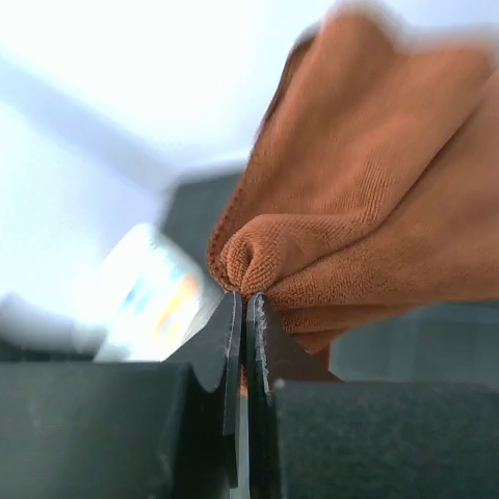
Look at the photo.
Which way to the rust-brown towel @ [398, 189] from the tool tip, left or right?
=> right
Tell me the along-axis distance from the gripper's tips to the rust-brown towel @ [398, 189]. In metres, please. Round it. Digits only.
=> 0.03
